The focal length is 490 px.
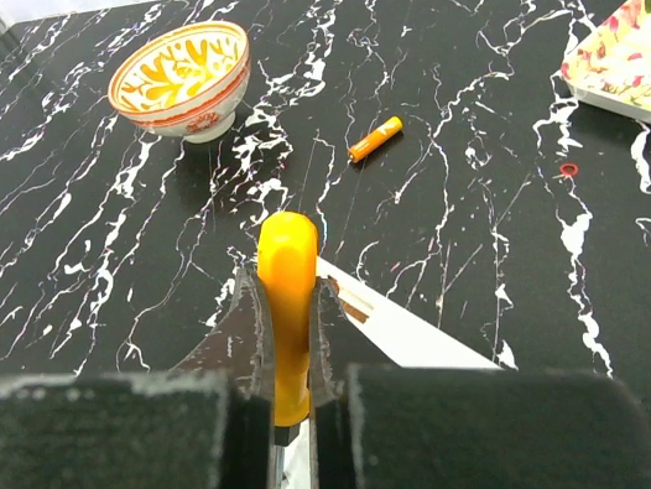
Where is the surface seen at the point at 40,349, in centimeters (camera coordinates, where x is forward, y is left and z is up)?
(30.0, 18.1, -6.7)

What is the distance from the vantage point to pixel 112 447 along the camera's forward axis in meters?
0.034

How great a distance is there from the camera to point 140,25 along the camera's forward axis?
1.843ft

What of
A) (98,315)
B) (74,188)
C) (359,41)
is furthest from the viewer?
(359,41)

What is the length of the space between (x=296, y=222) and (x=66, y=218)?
1.047 feet

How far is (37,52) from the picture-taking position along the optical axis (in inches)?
23.43

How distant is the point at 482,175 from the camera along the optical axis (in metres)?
0.299

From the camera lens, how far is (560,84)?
33.0 cm

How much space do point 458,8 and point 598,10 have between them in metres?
0.107

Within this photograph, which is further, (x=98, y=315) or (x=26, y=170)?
(x=26, y=170)

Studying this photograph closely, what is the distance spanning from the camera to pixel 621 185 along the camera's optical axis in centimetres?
27.1

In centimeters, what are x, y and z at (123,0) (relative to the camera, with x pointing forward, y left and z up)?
(61.5, 26.7, 32.2)

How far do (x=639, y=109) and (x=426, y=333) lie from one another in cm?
18.8

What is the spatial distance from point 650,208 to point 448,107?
0.142m

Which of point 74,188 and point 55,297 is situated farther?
point 74,188

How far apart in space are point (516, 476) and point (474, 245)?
0.812 feet

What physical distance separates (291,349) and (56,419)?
0.099 metres

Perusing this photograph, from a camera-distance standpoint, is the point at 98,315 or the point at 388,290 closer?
the point at 388,290

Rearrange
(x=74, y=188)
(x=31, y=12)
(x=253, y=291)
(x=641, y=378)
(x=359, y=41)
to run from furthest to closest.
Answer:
(x=31, y=12), (x=359, y=41), (x=74, y=188), (x=641, y=378), (x=253, y=291)

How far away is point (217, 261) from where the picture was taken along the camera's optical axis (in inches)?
12.15

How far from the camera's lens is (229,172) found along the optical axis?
35.9 cm

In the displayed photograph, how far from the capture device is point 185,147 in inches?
15.39

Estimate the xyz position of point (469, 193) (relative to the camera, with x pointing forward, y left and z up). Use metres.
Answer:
(0.293, -0.086, 0.031)
